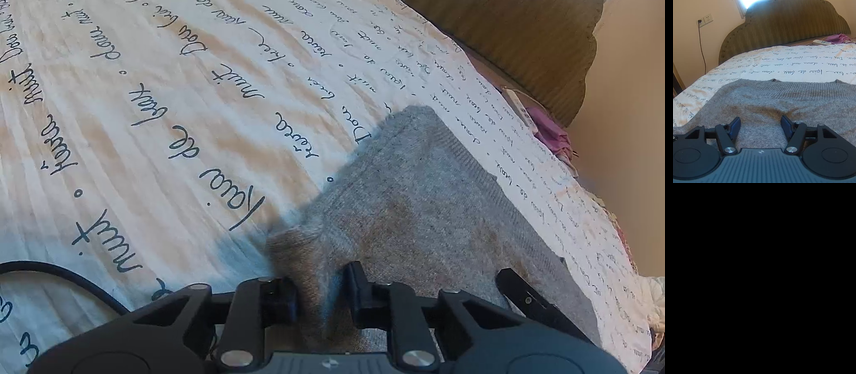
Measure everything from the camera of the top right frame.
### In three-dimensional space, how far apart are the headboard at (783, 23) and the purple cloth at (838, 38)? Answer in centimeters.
Estimated: 57.4 cm.

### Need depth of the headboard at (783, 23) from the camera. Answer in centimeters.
Maybe 91.4 cm.

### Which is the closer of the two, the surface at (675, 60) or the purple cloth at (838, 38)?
The purple cloth at (838, 38), I think.

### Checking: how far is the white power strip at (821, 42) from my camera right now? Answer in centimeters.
The camera is 66.7 cm from the white power strip at (821, 42).

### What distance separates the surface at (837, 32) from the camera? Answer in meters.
The depth is 1.103 m.

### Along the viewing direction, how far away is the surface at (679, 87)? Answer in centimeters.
That's 70.7 cm.

